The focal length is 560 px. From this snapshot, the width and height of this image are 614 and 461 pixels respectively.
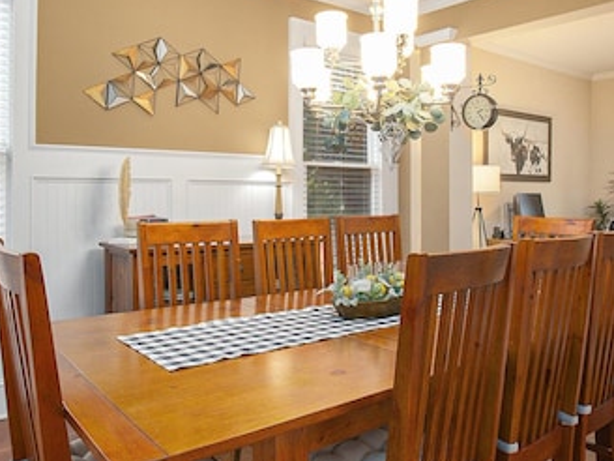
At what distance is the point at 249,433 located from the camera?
112 cm

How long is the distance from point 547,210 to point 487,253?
568 cm

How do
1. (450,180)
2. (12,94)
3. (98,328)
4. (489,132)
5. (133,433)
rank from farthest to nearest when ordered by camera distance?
1. (489,132)
2. (450,180)
3. (12,94)
4. (98,328)
5. (133,433)

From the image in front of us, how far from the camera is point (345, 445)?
66.2 inches

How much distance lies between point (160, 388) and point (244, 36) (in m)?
2.95

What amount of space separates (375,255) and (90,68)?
1944mm

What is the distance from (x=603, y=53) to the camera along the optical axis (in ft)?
19.4

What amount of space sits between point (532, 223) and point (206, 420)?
2.30 m

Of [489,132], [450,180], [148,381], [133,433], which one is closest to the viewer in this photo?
[133,433]

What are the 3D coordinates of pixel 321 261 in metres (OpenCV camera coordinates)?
(0.07, 0.15, 2.72)

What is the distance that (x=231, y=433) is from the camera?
1109 mm

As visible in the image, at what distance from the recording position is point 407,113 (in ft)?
6.75

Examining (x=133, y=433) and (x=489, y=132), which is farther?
(x=489, y=132)

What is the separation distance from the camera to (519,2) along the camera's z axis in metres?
3.75

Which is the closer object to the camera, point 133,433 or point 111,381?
point 133,433

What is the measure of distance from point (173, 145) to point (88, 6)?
3.05 feet

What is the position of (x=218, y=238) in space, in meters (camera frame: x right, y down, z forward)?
(-0.38, 0.03, 2.40)

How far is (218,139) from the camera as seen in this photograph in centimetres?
369

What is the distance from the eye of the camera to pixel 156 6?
3.38 metres

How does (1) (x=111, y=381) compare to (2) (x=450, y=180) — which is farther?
(2) (x=450, y=180)

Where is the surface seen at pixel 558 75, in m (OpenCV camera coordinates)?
(3.00, -1.85, 6.58)

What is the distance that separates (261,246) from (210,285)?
0.29 meters

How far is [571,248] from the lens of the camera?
1667 millimetres
